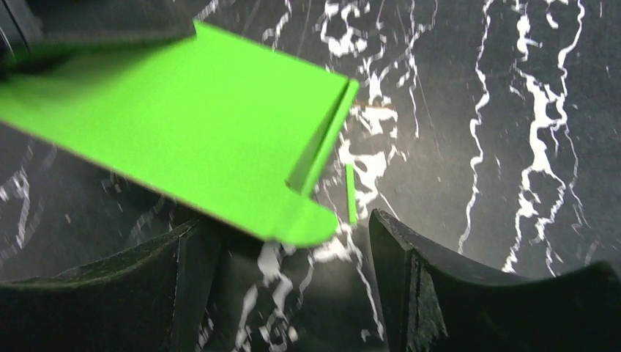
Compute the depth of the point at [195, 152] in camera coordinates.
0.118 m.

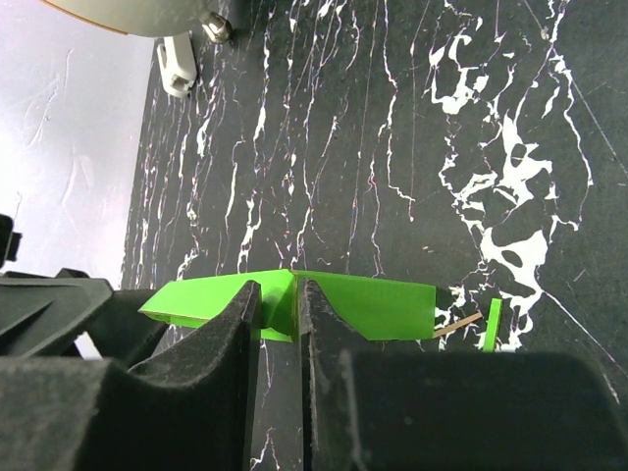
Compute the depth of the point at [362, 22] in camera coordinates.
0.270 m.

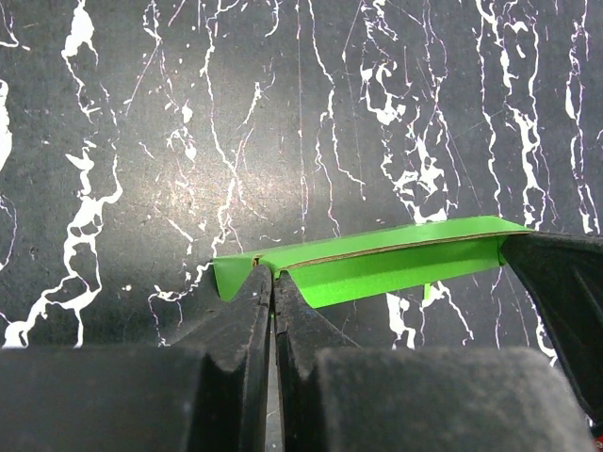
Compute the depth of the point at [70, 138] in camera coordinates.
0.204 m.

